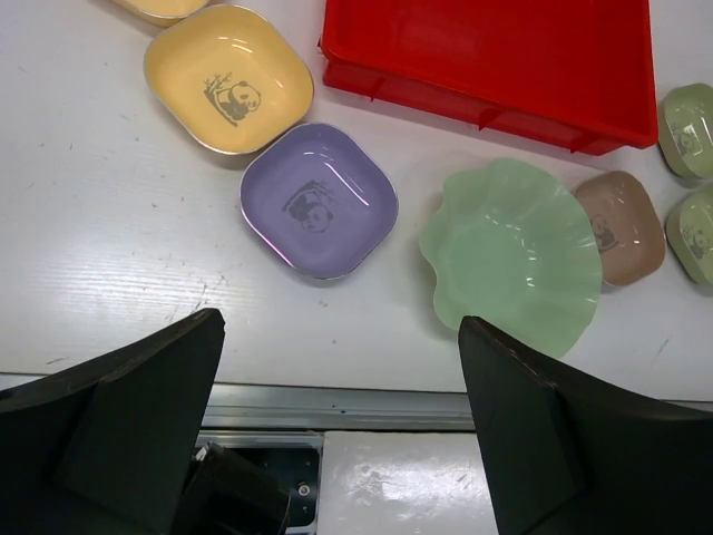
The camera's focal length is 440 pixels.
further back: the lavender dish at (320, 198) or the spot at (32, 327): lavender dish at (320, 198)
the spot at (120, 385) distance from lens (millimeters): 87
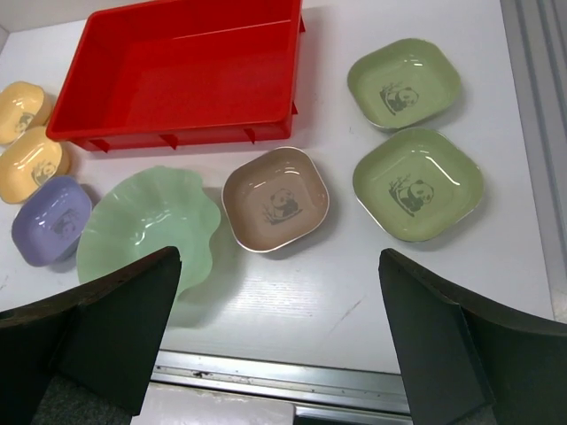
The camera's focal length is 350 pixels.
further back: the brushed metal strip at (283, 377) or the spot at (221, 152): spot at (221, 152)
the spot at (418, 411) distance from lens (millimeters): 103
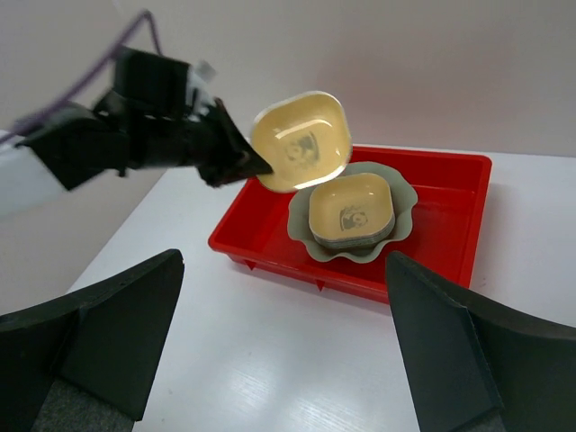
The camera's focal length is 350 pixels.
the pale green scalloped plate at (407, 211) distance from lens (millimeters): 576
